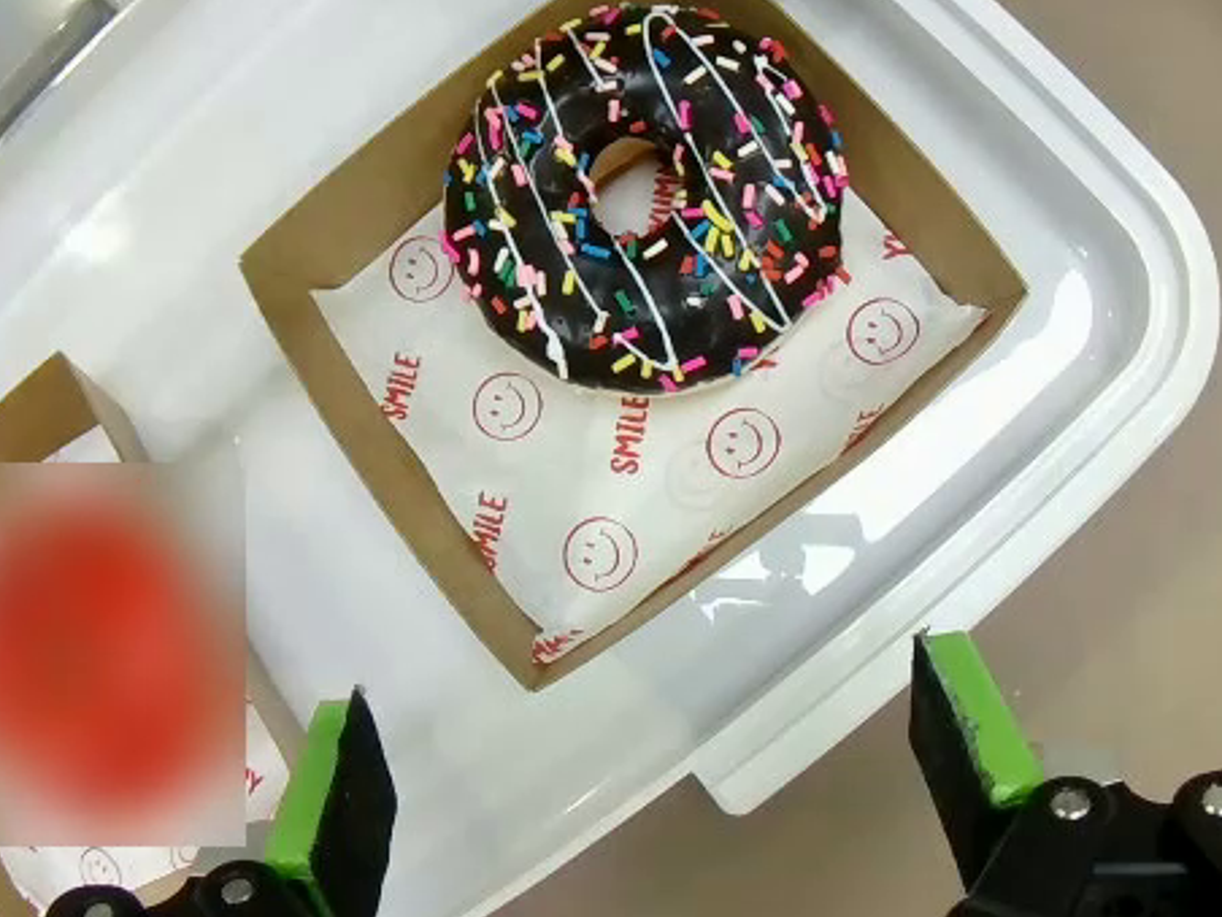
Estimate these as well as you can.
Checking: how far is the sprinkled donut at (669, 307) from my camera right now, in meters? Estimated at 0.211 meters.
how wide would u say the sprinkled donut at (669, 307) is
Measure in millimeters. Around 90 millimeters across.
